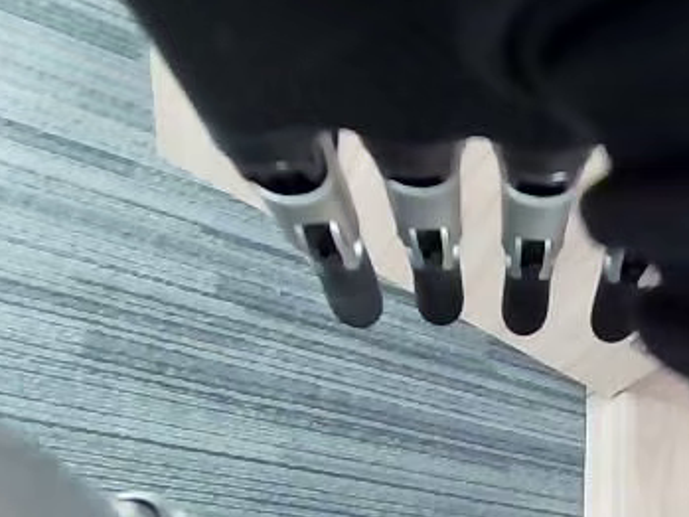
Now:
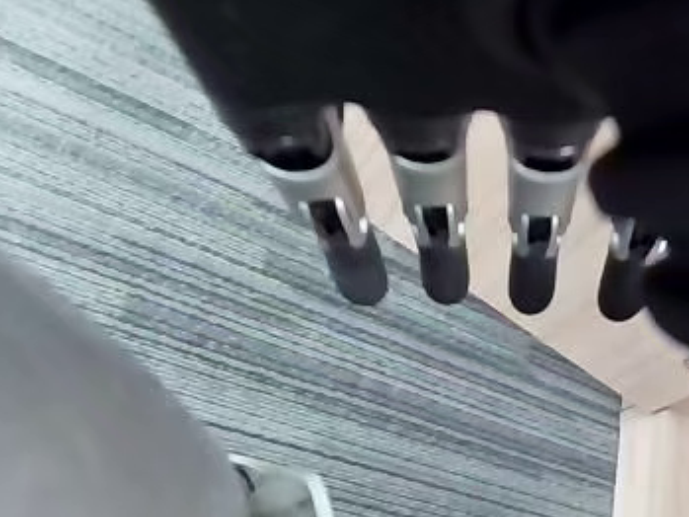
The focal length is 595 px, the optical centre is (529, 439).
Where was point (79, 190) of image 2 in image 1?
[33, 237]
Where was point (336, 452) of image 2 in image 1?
[301, 463]
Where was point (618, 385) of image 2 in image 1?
[579, 372]
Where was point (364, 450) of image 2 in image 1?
[328, 459]
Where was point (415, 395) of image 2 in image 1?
[376, 400]
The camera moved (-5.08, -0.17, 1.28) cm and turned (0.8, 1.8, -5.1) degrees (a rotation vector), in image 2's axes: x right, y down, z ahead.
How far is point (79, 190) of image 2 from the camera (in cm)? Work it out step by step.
In image 1: (33, 237)
Lens distortion: small
Without the rotation = (33, 237) rotated by (-0.8, -1.8, 5.1) degrees = (23, 196)
Shift in x = 23 - 79 = -56 px
Pixels from centre = 23 - 529 = -506 px
Depth = (focal length · move right - pixels from centre · move ahead) / shift = (595 · (-5.08) - (-506) · 1.28) / (-56) = (-3022.6 - (-647.68)) / (-56) = -2374.92 / (-56) = 42.4 cm
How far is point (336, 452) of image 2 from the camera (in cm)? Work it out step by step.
In image 1: (301, 463)
Lens distortion: small
Without the rotation = (301, 463) rotated by (-0.8, -1.8, 5.1) degrees = (278, 450)
Shift in x = 278 - 336 = -58 px
Pixels from centre = 278 - 529 = -251 px
Depth = (focal length · move right - pixels from centre · move ahead) / shift = (595 · (-5.08) - (-251) · 1.28) / (-58) = (-3022.6 - (-321.28)) / (-58) = -2701.32 / (-58) = 46.6 cm
